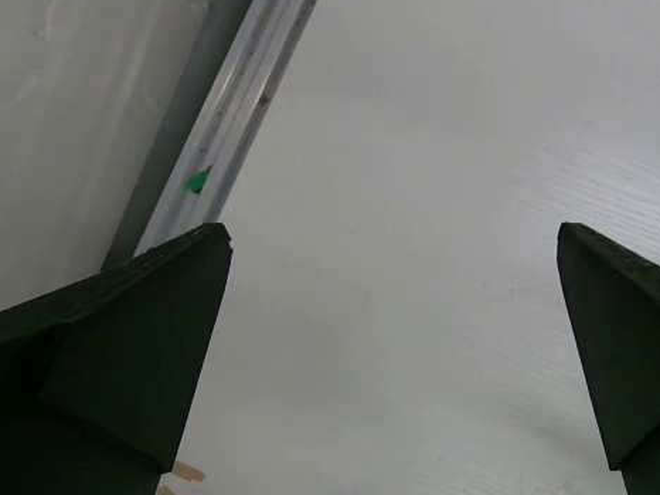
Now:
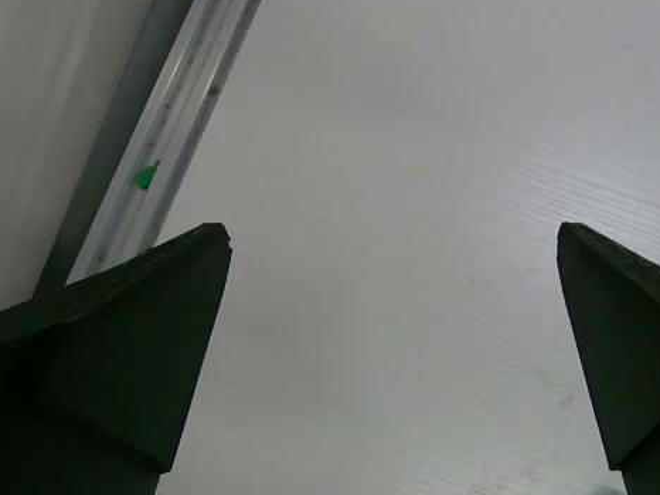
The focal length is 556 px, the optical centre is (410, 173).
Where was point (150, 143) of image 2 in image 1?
[203, 149]
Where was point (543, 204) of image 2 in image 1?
[584, 216]
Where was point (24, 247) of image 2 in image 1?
[85, 245]
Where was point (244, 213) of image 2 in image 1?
[286, 218]
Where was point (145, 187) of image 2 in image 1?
[197, 191]
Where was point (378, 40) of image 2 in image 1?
[423, 52]
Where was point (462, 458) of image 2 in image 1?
[498, 468]
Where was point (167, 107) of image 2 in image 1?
[220, 114]
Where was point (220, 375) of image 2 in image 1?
[263, 374]
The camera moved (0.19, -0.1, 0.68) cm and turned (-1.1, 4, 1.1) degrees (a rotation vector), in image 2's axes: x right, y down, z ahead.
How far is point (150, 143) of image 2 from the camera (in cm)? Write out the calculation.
Same point in image 1: (203, 149)
Lens distortion: small
Corrected for the turn = (203, 149) rotated by (1.1, -4, -1.1) degrees = (157, 142)
Shift in x = 157 - 150 = 7 px, too small to triangulate
Depth by eye ≈ 40.2 cm
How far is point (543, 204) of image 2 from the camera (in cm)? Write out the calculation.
Same point in image 1: (584, 216)
Lens distortion: small
Corrected for the turn = (584, 216) rotated by (1.1, -4, -1.1) degrees = (543, 202)
Shift in y = 202 - 204 = -2 px, too small to triangulate
Depth by eye ≈ 36.8 cm
